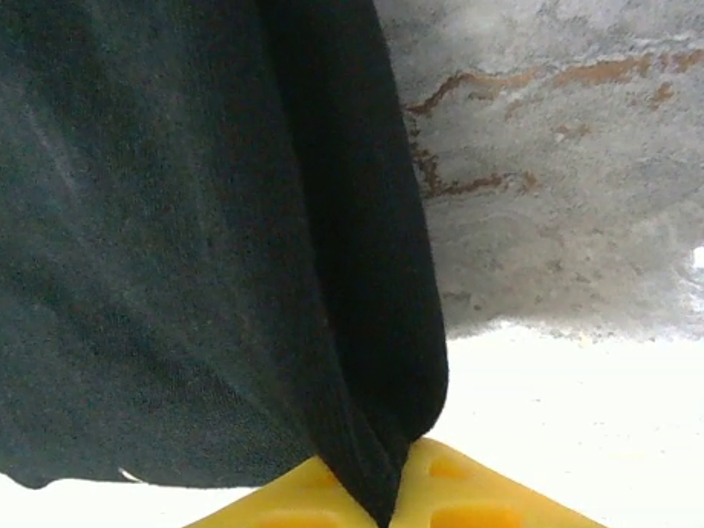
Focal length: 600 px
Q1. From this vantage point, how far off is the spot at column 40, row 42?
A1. 10.9 cm

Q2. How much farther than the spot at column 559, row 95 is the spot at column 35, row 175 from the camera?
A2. 4.4 cm

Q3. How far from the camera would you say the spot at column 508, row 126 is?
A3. 8.9 cm

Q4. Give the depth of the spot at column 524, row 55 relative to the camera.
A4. 8.3 cm

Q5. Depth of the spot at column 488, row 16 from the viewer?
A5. 8.2 cm

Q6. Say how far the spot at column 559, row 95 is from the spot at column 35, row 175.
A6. 10.6 cm

